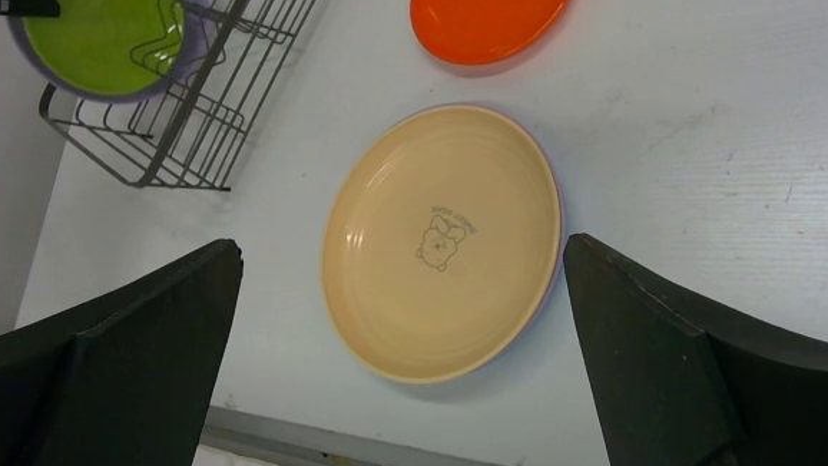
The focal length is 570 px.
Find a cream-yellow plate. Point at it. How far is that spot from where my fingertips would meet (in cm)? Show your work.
Where the fingertips would meet: at (401, 248), depth ≈ 14.9 cm
Cream-yellow plate: at (441, 245), depth ≈ 41.4 cm
Forward = object depth - fingertip depth = 41.4 - 14.9 = 26.5 cm
Right of the fingertips ≈ 2.0 cm
Down from the fingertips ≈ 3.3 cm
Distance = √(forward² + right² + down²) = √(26.5² + 2.0² + 3.3²) = 26.8 cm
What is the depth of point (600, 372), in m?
0.120
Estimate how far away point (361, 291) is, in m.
0.436
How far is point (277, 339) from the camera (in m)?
0.497
